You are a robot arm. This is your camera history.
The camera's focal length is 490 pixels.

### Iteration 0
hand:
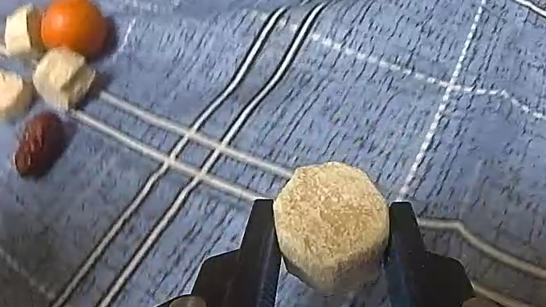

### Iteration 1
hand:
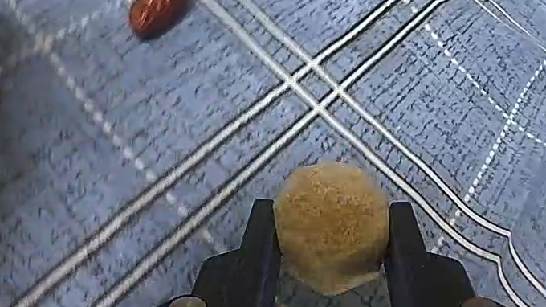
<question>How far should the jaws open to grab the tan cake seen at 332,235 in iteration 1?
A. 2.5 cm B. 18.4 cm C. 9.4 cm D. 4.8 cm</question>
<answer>A</answer>
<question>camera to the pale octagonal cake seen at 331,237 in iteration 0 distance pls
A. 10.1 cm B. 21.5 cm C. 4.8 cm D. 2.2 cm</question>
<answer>A</answer>
